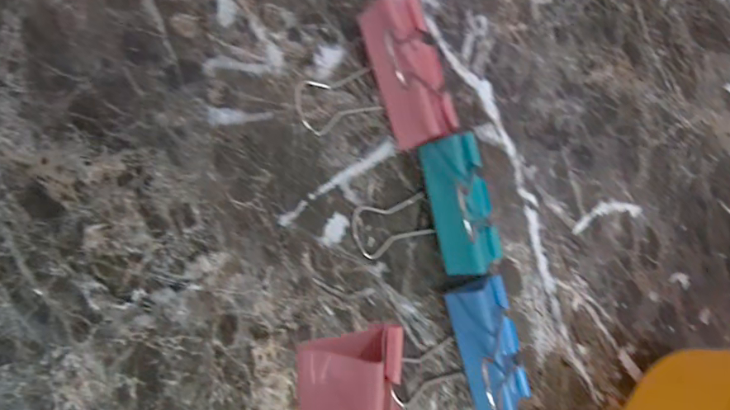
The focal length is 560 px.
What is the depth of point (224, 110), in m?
0.198
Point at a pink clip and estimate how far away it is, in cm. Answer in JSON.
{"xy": [407, 67], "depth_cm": 20.2}
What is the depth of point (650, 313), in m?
0.270
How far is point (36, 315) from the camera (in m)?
0.177
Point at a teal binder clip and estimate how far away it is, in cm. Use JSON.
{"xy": [452, 159], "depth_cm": 20.8}
